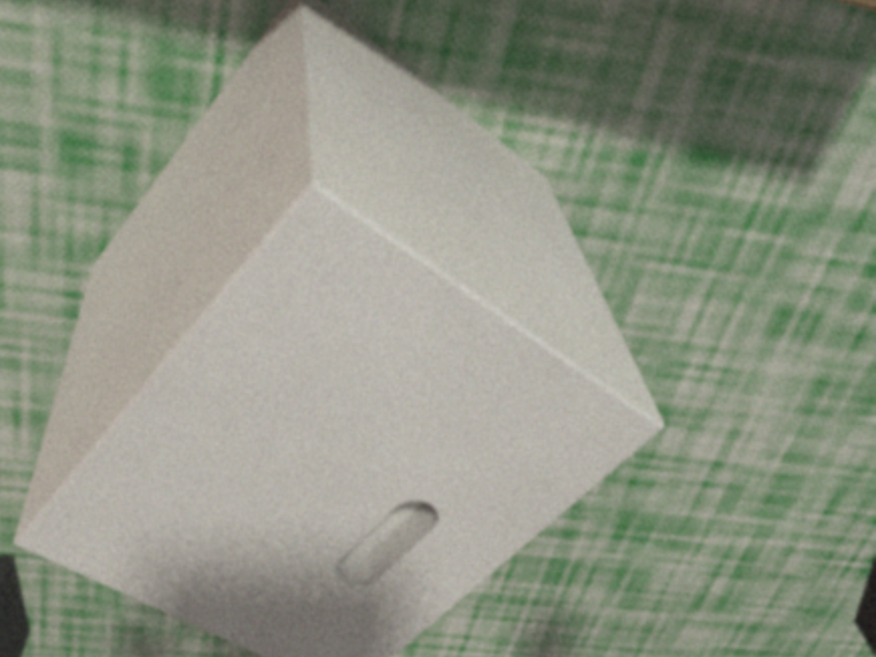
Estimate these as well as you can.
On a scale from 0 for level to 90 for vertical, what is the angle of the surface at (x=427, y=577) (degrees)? 0 degrees
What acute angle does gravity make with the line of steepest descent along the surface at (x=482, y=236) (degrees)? 0 degrees
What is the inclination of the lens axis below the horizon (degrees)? 56 degrees
